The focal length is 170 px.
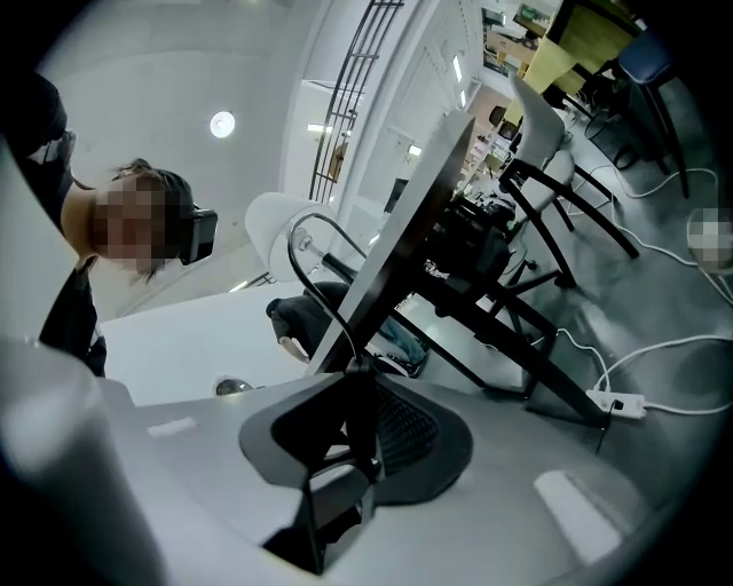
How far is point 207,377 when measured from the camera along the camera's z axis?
141.0cm

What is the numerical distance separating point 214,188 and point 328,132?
9.740ft

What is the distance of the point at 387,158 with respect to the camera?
3067mm

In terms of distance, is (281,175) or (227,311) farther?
(281,175)

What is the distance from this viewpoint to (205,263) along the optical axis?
3988mm

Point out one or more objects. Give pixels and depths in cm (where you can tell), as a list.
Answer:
- lamp (275, 223): 30.5 cm
- power strip (614, 404)

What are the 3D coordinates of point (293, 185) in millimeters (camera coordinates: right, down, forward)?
(-1964, -3040, 4397)

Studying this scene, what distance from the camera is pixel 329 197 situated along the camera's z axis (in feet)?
12.597

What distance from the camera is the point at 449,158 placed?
0.287 ft

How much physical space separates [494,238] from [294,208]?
844mm

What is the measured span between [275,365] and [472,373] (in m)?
1.928

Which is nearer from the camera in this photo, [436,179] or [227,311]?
[436,179]

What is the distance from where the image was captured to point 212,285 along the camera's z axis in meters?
4.497

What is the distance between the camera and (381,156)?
287.9 centimetres

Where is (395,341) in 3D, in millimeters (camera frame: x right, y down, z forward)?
(357, 535, 1778)

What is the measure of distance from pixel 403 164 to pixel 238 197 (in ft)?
14.250

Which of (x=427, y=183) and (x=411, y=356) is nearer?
(x=427, y=183)

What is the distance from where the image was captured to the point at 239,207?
3997 millimetres
